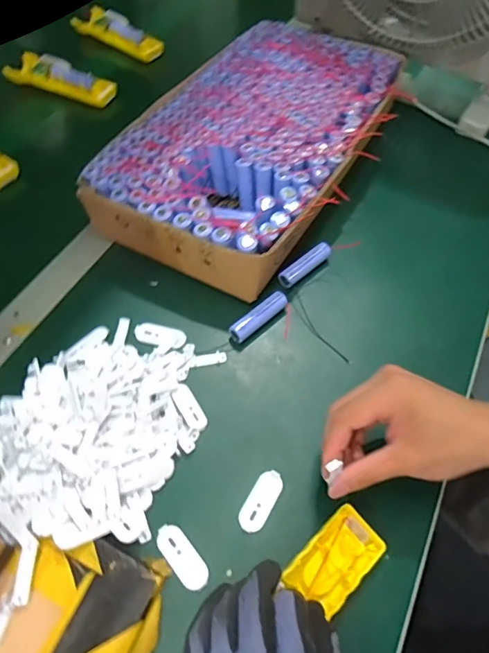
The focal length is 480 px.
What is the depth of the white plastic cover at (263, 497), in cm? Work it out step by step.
Endpoints: (277, 472), (244, 531)
Actual size ~ 5.4 cm
Apparent size = sqrt((277 - 244)**2 + (531 - 472)**2) = 68 px
Distance from the camera = focal length * actual size / apparent size = 480 * 5.4 / 68 = 38.1 cm
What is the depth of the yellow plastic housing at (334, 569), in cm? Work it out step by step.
Endpoints: (367, 523), (304, 598)
Actual size ~ 7.1 cm
Apparent size = sqrt((367 - 304)**2 + (598 - 523)**2) = 98 px
Distance from the camera = focal length * actual size / apparent size = 480 * 7.1 / 98 = 34.8 cm
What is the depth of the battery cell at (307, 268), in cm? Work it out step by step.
Endpoints: (280, 284), (330, 246)
Actual size ~ 6.6 cm
Apparent size = sqrt((330 - 280)**2 + (284 - 246)**2) = 63 px
Distance from the camera = focal length * actual size / apparent size = 480 * 6.6 / 63 = 50.3 cm
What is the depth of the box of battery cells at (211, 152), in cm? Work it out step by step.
Endpoints: (335, 37), (153, 260)
Actual size ~ 34.7 cm
Apparent size = sqrt((335 - 153)**2 + (260 - 37)**2) = 288 px
Distance from the camera = focal length * actual size / apparent size = 480 * 34.7 / 288 = 57.8 cm
